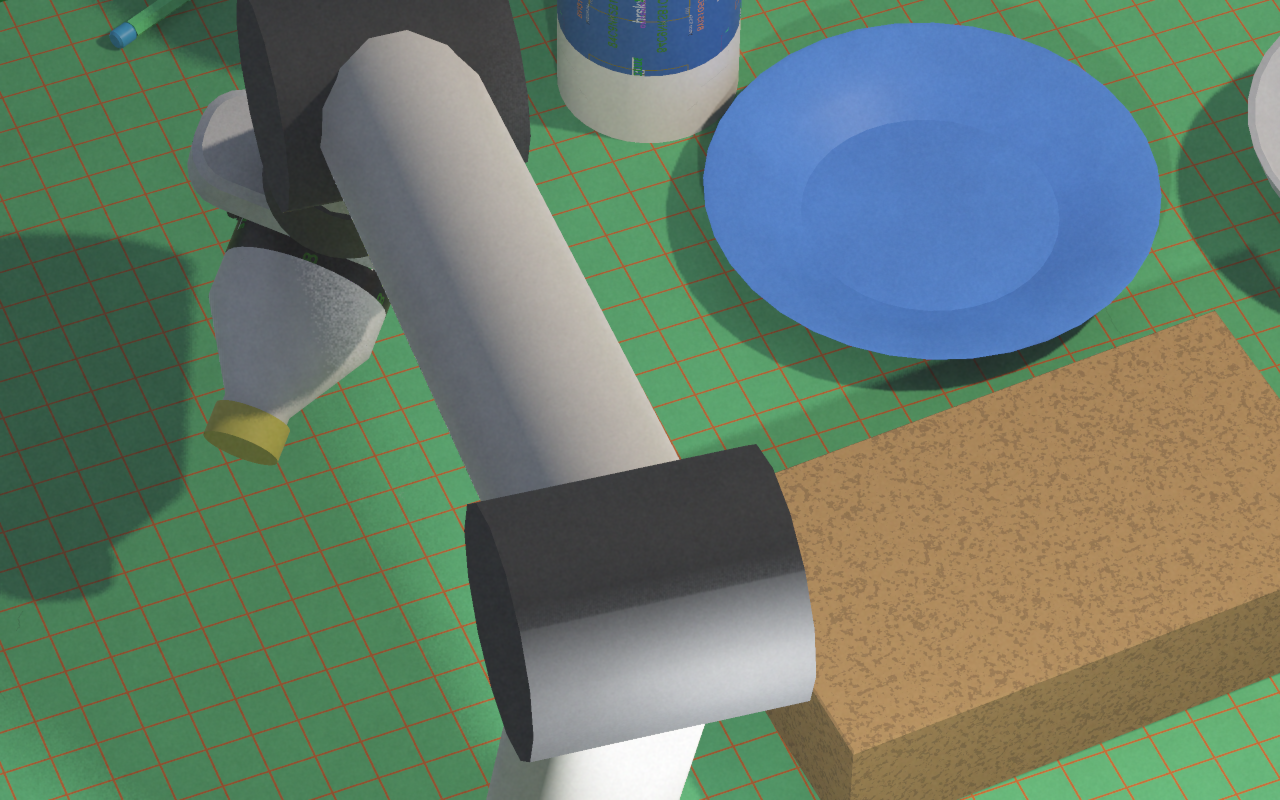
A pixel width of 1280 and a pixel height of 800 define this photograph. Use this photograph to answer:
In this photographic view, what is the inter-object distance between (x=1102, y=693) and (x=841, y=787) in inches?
4.19

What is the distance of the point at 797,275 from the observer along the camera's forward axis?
2245 mm

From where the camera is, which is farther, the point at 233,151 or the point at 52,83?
the point at 52,83

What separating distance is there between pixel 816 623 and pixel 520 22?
0.388 m

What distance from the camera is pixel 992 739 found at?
206.9 cm

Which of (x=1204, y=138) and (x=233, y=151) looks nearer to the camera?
(x=233, y=151)

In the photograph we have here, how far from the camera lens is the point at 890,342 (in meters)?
2.213

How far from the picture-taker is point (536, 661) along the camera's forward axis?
1.577m

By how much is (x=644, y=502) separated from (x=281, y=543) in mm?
588

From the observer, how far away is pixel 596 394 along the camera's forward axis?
1.666 meters

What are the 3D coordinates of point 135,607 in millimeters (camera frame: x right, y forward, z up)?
(-194, 2144, -80)

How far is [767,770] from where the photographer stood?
2097 millimetres

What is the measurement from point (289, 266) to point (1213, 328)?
36.5 centimetres

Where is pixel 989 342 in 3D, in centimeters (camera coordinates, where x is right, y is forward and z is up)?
(13.9, 221.4, 2.3)

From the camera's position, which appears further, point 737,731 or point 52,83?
point 52,83

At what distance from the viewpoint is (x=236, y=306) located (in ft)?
6.852

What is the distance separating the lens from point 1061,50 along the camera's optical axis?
2344 mm
